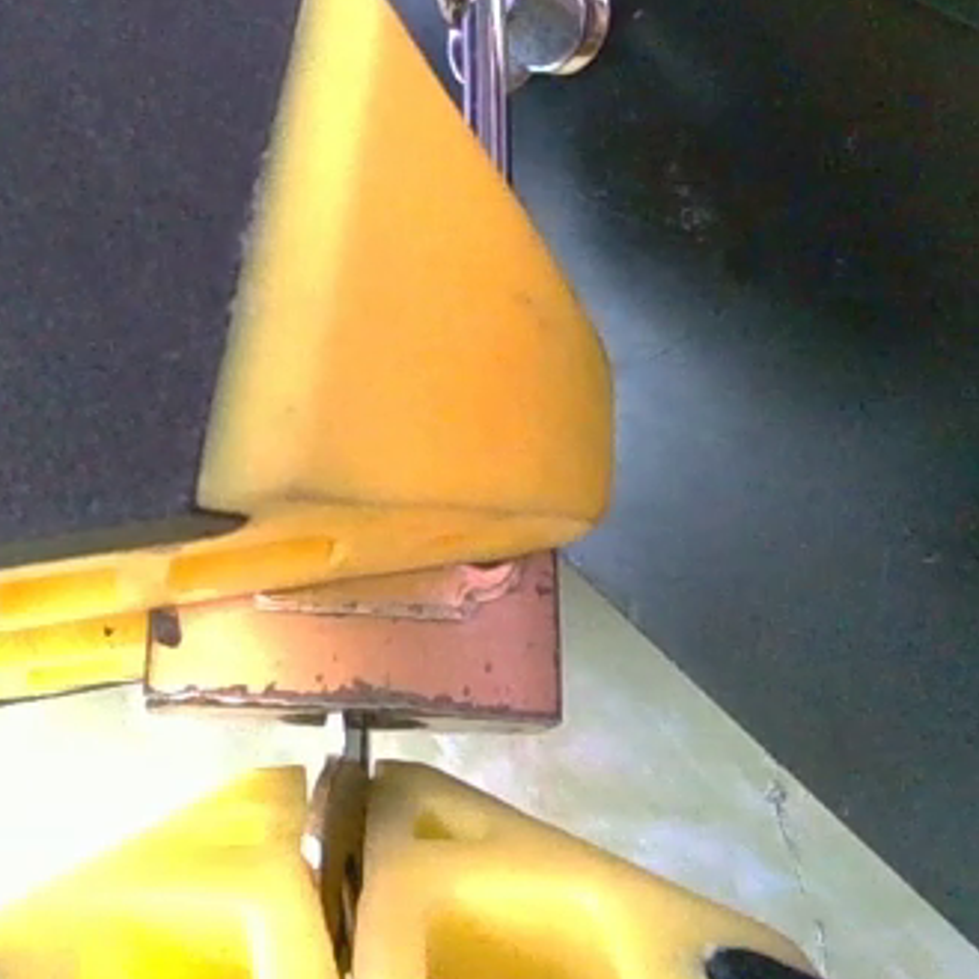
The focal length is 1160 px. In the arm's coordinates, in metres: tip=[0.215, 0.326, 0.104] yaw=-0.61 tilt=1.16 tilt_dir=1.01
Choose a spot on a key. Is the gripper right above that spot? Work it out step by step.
Key: pixel (334, 772)
Where the gripper would land: (342, 830)
Gap right in the image ≈ 0.001 m
Gap up in the image ≈ 0.001 m
Image right, in the arm's axes = (cos(yaw), sin(yaw)) = (cos(-0.61), sin(-0.61)) = (0.820, -0.573)
Image up, in the arm's axes = (-sin(yaw), cos(yaw)) = (0.573, 0.820)
Move = gap right × image right + gap up × image up = 0.001 × (0.820, -0.573) + 0.001 × (0.573, 0.820) = (0.001, 0.000) m
Goal = tip + move = (0.215, 0.326) + (0.001, 0.000) = (0.216, 0.326) m
Distance to move = √(0.001² + 0.000²) = 0.001 m
Lined up (within 0.02 m)? 0.001 < 0.02, so yes
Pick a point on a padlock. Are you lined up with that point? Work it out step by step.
Padlock: pixel (358, 665)
Where the gripper would land: (342, 830)
Gap right in the image ≈ 0.004 m
Gap up in the image ≈ 0.003 m
Image right, in the arm's axes = (cos(yaw), sin(yaw)) = (cos(-0.61), sin(-0.61)) = (0.820, -0.573)
Image up, in the arm's axes = (-sin(yaw), cos(yaw)) = (0.573, 0.820)
Move = gap right × image right + gap up × image up = 0.004 × (0.820, -0.573) + 0.003 × (0.573, 0.820) = (0.005, 0.000) m
Goal = tip + move = (0.215, 0.326) + (0.005, 0.000) = (0.220, 0.326) m
Distance to move = √(0.005² + 0.000²) = 0.005 m
Lined up (within 0.02 m)? 0.005 < 0.02, so yes
